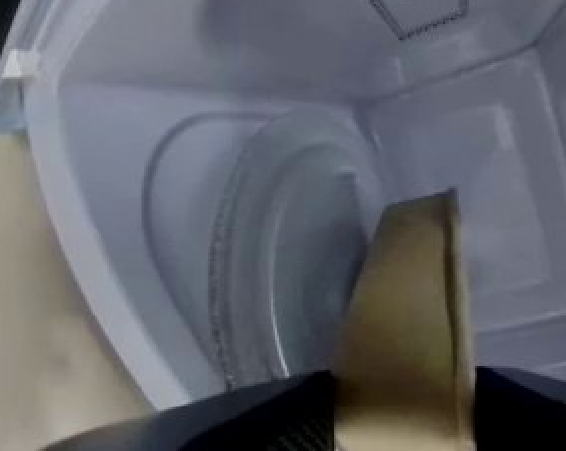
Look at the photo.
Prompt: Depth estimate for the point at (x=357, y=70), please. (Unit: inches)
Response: Roughly 8.2 inches

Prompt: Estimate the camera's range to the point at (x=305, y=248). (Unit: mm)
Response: Roughly 145 millimeters

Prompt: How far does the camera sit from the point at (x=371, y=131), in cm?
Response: Roughly 27.4 centimeters

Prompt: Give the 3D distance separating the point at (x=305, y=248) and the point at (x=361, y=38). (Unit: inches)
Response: Roughly 5.3 inches

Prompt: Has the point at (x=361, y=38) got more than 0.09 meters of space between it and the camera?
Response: Yes

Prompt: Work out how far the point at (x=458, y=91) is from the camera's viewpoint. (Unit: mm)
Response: Roughly 225 millimeters

